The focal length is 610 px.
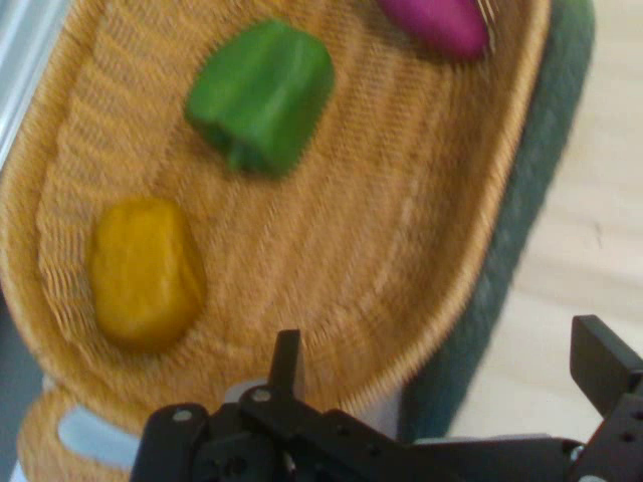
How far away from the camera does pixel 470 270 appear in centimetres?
28.2

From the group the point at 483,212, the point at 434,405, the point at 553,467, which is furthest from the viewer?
the point at 434,405

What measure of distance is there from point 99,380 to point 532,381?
232 mm

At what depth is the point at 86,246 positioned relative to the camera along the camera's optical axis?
0.371 meters

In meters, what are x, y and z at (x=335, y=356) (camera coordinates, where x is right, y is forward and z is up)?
(0.007, 0.342, -0.066)

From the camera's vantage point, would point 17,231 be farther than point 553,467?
Yes

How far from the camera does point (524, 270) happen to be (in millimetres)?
343

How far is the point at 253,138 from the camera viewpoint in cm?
32.4

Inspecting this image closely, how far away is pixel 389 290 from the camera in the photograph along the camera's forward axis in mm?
350

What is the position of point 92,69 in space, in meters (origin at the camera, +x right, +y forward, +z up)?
(-0.138, 0.368, 0.103)

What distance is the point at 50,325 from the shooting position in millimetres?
330

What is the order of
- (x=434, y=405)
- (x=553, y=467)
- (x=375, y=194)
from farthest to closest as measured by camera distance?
(x=375, y=194), (x=434, y=405), (x=553, y=467)

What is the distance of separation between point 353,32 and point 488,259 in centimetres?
17.2

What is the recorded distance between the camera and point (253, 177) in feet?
1.254

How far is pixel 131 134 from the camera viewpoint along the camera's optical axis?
390 mm

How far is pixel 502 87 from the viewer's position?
310 millimetres

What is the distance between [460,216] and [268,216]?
0.396 feet

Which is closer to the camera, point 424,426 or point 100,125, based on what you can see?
point 424,426

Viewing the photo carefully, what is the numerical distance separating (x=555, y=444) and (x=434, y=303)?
0.185 m

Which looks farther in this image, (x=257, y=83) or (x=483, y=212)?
(x=257, y=83)

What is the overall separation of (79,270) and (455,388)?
8.84 inches

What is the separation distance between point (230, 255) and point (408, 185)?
11.7 cm

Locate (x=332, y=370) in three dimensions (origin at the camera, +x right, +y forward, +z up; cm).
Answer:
(0.5, 33.6, -7.2)
